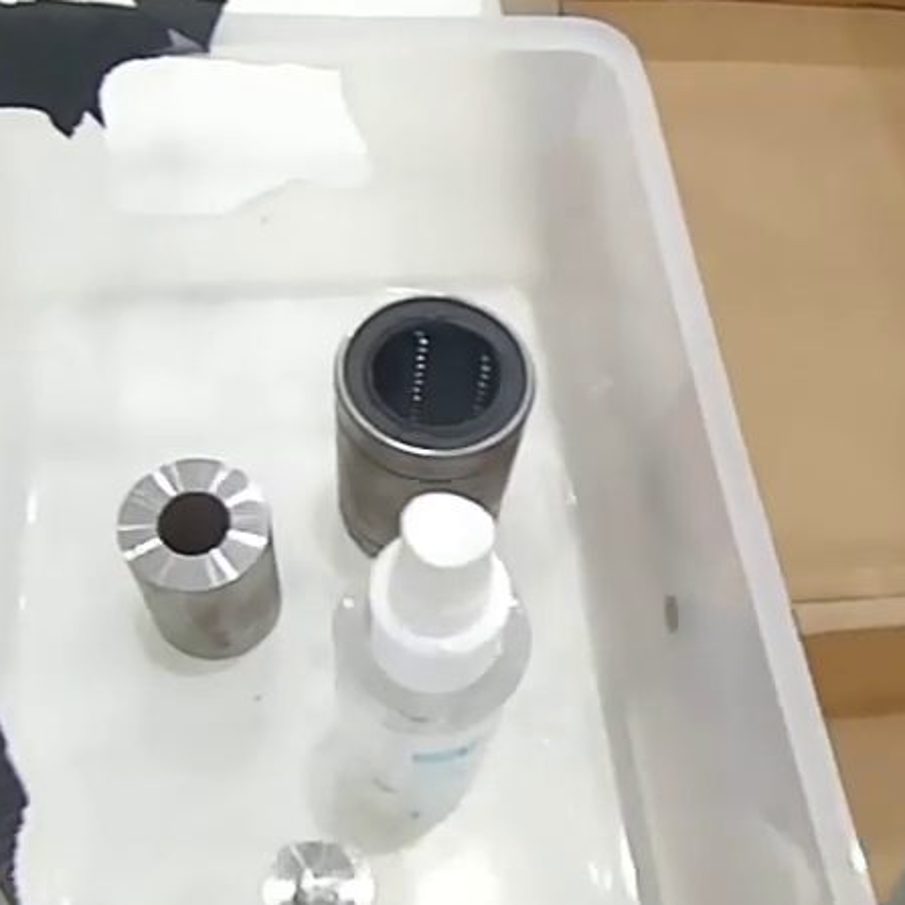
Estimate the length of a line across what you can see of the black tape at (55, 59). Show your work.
True size: about 3.0 cm
Edges: (88, 2), (94, 121)
Apparent size = sqrt((94 - 88)^2 + (121 - 2)^2) = 119 px
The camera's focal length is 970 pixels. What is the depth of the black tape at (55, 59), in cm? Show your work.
Depth = focal length * true size / apparent size = 970 * 3.0 / 119 = 24.5 cm
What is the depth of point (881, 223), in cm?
38.3
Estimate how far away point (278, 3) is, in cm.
39.9
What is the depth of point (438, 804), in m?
0.255
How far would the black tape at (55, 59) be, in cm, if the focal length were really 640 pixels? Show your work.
Depth = focal length * true size / apparent size = 640 * 3.0 / 119 = 16.1 cm
